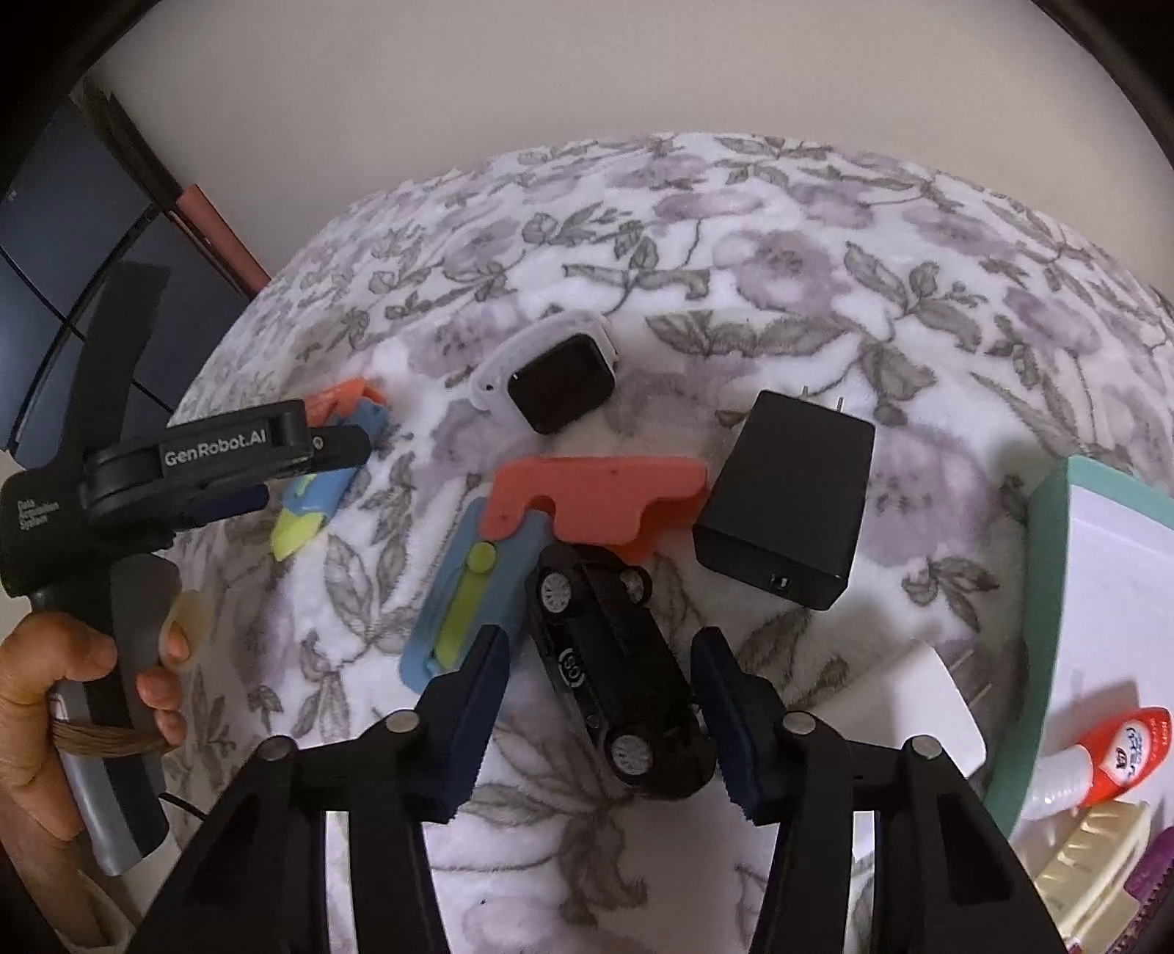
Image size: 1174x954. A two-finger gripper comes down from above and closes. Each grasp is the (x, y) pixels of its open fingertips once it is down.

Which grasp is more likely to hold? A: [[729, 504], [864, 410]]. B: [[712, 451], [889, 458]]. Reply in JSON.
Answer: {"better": "B", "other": "finger_hits_object"}

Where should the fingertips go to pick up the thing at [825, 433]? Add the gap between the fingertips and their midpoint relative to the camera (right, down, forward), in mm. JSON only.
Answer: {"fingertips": [[753, 642], [814, 395]], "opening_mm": 85, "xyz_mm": [59, -4, 126]}

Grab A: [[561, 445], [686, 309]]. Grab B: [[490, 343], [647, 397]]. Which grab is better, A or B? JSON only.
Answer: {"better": "B", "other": "slips"}

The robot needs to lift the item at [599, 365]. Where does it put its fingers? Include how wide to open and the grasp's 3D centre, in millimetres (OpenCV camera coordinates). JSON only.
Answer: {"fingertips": [[458, 432], [630, 330]], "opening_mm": 83, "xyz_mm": [-21, -56, 177]}

